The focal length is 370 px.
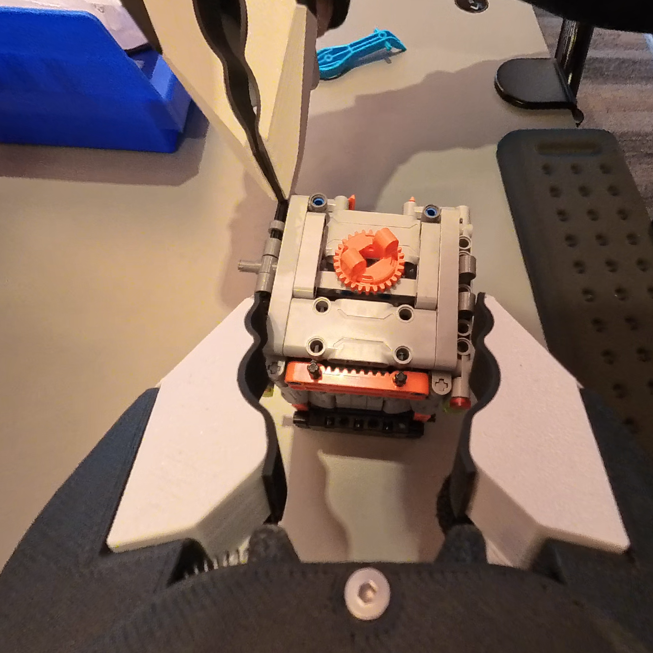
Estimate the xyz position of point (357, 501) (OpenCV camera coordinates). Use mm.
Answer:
(20, 102, 212)

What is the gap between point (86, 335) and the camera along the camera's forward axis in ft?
0.850

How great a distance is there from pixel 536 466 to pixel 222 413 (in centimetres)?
6.5

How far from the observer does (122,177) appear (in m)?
0.306

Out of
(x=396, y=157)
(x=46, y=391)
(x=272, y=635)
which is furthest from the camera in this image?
(x=396, y=157)

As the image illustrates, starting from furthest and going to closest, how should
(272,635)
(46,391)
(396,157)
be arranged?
(396,157)
(46,391)
(272,635)

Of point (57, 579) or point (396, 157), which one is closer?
point (57, 579)

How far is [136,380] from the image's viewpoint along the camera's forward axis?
24.6 cm

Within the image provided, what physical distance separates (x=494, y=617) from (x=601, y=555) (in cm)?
2.3

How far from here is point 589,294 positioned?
0.230 m

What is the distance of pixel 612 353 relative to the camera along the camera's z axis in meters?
0.215

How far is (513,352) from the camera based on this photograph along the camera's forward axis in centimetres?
9.5

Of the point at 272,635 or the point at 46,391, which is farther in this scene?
the point at 46,391

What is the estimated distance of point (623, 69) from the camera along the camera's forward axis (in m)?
1.717

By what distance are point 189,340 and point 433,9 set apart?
1.309 ft

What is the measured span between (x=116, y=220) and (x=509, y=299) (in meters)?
0.289

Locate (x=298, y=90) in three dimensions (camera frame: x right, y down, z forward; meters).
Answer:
(-0.009, -0.088, 0.144)

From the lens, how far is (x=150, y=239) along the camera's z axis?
0.285 metres

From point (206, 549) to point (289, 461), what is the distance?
164mm

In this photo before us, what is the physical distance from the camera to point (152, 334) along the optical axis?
25.7 centimetres

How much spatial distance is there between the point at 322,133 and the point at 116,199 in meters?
0.166

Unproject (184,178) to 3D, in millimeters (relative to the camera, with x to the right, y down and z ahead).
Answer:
(-105, -113, 304)

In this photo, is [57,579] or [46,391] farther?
[46,391]
